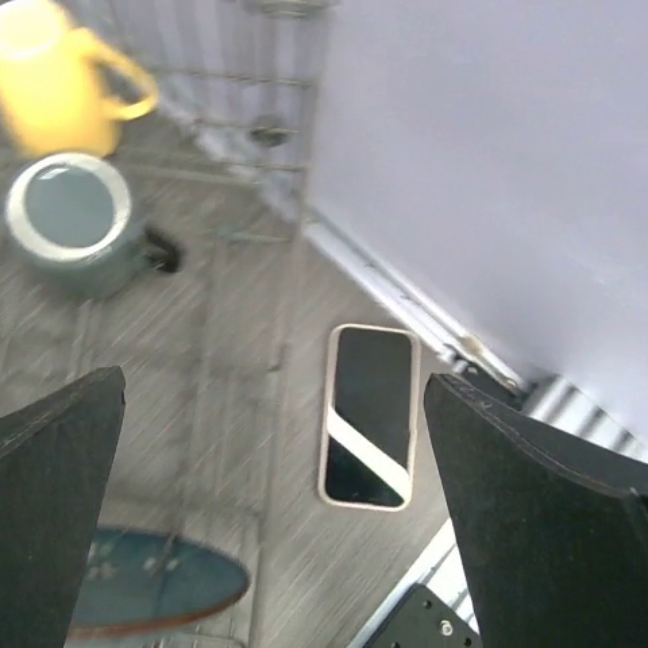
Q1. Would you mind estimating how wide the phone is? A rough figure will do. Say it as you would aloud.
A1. eight centimetres

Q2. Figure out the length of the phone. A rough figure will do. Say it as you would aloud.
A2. fifteen centimetres

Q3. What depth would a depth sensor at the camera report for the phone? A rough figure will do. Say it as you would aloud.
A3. forty-six centimetres

